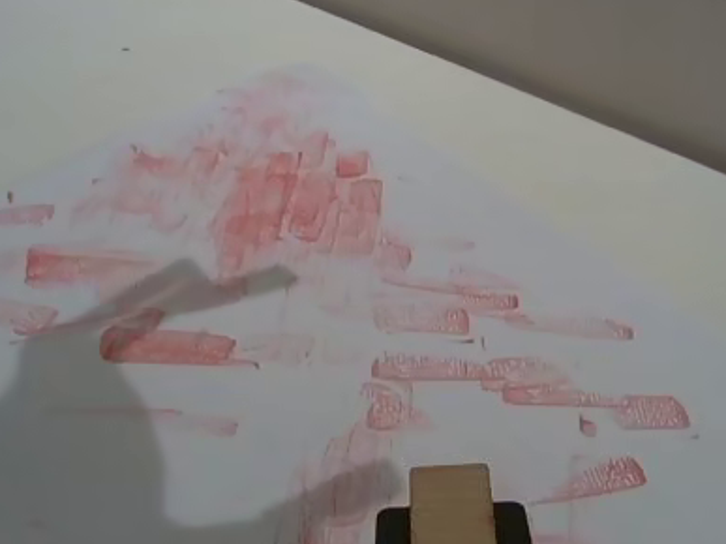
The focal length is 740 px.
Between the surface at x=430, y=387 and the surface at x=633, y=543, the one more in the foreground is the surface at x=633, y=543.
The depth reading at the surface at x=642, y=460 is 199 mm.
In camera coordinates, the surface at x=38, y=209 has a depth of 286 mm.
